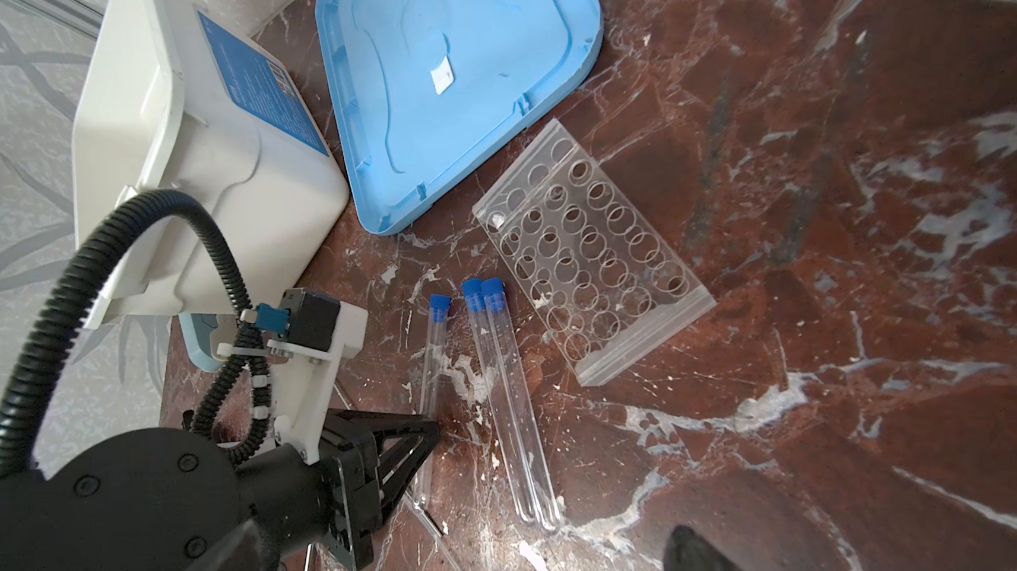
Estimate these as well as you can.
For my lab report, what is the width of the rack at pixel (592,264)?
(A) 8.7 centimeters (B) 5.9 centimeters

(A)

How big is the rack at pixel (592,264) along its longest side?
(A) 13.6 centimeters (B) 9.0 centimeters

(A)

What's the distance to the rack at pixel (592,264) from the camera position?
(A) 25.3 centimeters (B) 52.6 centimeters (C) 109.4 centimeters

(A)

